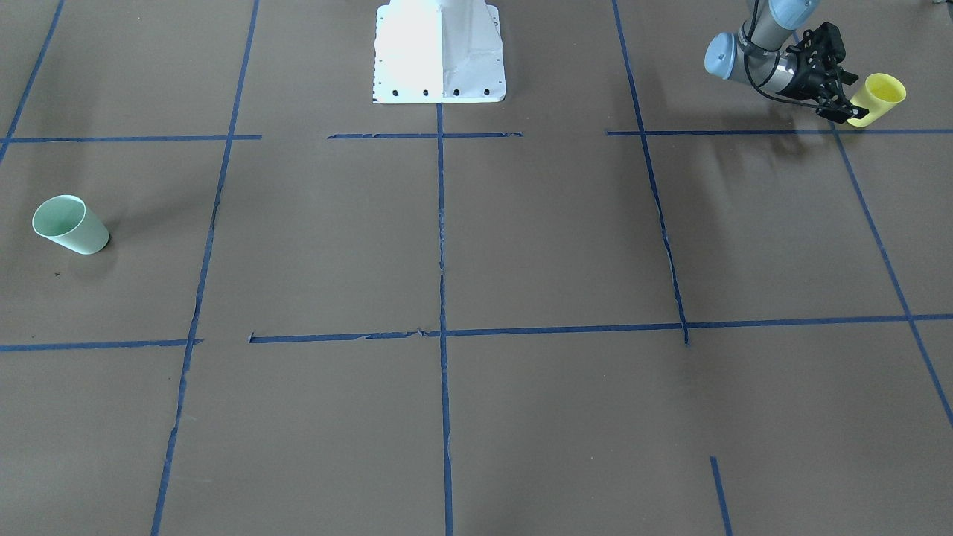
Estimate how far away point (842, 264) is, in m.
0.920
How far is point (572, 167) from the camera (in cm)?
97.9
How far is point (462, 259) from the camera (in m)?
0.889
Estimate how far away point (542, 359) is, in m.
0.824
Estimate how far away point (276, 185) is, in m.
0.934
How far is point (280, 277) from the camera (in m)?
0.858
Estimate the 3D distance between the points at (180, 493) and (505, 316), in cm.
53.9
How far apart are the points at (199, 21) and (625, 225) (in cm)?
97.7
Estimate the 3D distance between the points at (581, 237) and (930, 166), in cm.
73.4
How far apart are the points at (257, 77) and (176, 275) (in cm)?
44.3
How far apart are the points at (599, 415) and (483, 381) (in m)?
0.186
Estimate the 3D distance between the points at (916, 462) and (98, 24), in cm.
169.6
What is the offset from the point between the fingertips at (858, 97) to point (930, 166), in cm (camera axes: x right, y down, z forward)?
15.1, 13.3, 1.3
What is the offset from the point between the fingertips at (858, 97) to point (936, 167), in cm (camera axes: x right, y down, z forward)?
16.5, 13.6, 1.3
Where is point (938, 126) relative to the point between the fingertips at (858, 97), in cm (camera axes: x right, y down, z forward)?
21.2, 4.1, 6.3
